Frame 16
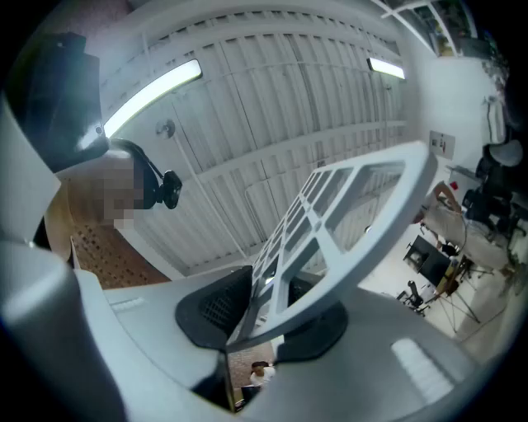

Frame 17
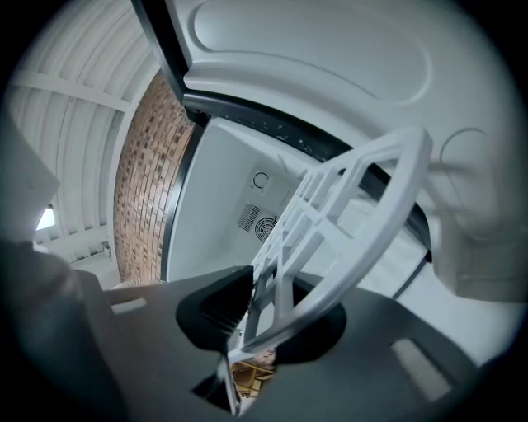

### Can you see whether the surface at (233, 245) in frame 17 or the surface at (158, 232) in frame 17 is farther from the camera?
surface at (158, 232) in frame 17

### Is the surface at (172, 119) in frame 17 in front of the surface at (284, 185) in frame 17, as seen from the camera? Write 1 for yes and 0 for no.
0

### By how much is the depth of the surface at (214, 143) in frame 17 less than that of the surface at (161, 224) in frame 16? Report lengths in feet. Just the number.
4.6

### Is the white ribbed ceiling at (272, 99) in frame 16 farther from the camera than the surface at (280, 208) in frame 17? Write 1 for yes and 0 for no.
1

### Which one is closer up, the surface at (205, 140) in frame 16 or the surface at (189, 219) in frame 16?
surface at (205, 140) in frame 16

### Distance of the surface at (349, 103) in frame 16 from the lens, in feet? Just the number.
4.2

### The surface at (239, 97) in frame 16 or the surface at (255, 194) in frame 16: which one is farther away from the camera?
surface at (255, 194) in frame 16

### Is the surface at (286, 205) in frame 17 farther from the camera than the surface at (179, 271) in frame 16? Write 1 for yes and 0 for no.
0

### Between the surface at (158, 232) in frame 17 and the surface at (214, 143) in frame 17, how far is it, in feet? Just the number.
2.7

